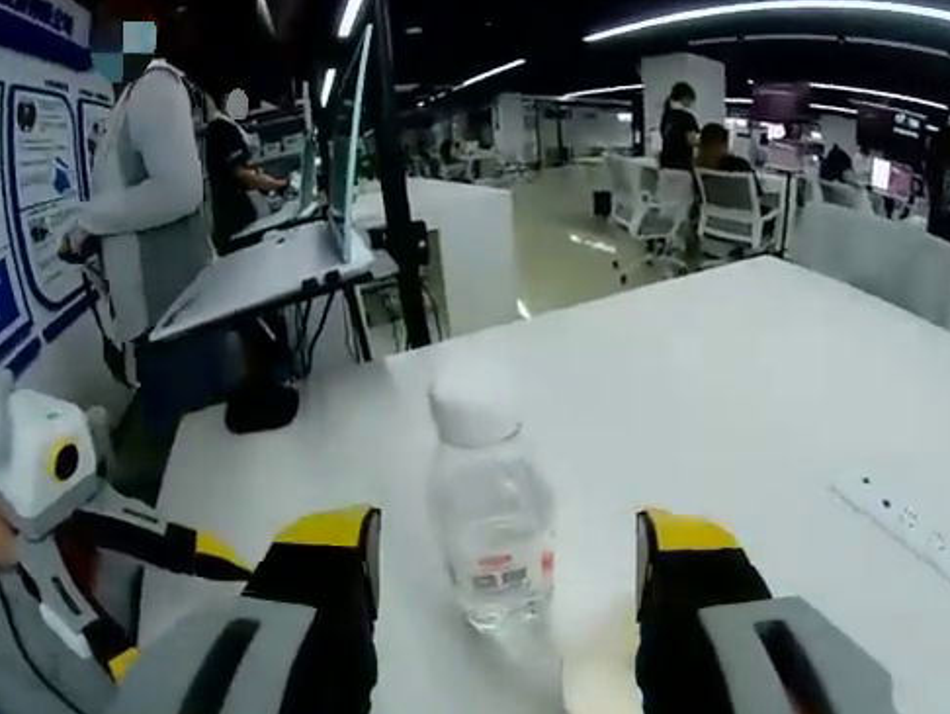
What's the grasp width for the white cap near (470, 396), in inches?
1.0 inches.

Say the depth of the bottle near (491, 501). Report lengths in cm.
14.6 centimeters.

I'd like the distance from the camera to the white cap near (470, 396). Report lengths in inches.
5.3 inches.

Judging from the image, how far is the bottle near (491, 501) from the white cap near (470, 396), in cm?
4.4 centimeters.

